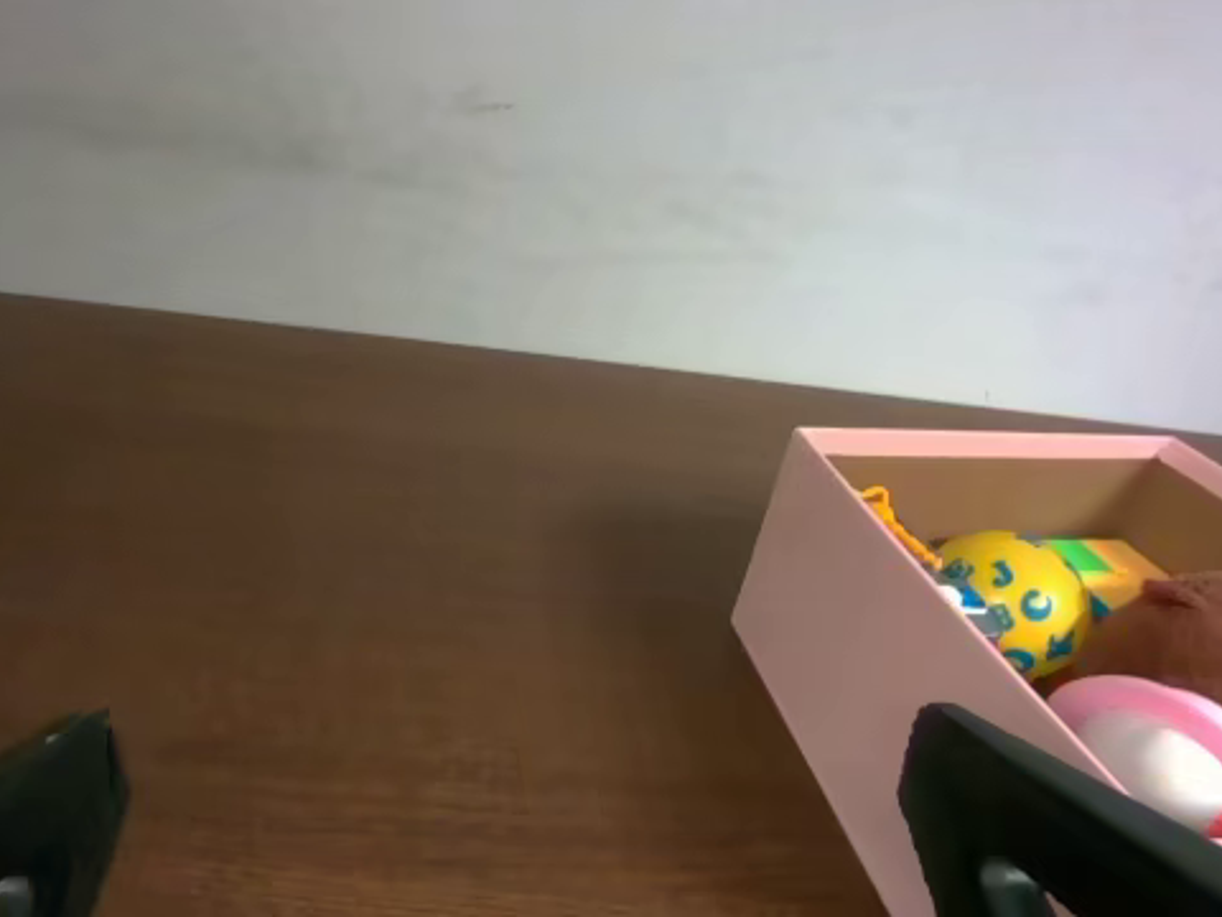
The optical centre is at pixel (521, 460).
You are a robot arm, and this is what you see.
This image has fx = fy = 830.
Query: Can you work out the 3D position of the yellow ball relative to the camera? Please use x right, y down, z forward and give the numbers in inches.
Result: (7.9, 1.7, 13.1)
Query: Give three numbers, x, y, z, in inches: the position of the brown plush toy relative to the camera, with axes x right, y down, z forward.
Result: (9.6, 2.4, 11.3)
